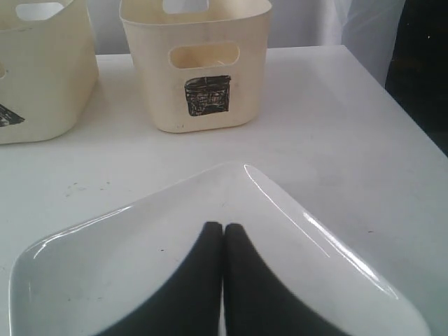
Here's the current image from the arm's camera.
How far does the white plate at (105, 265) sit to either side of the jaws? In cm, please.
10.2 cm left
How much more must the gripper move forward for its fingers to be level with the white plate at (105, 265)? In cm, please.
15.5 cm
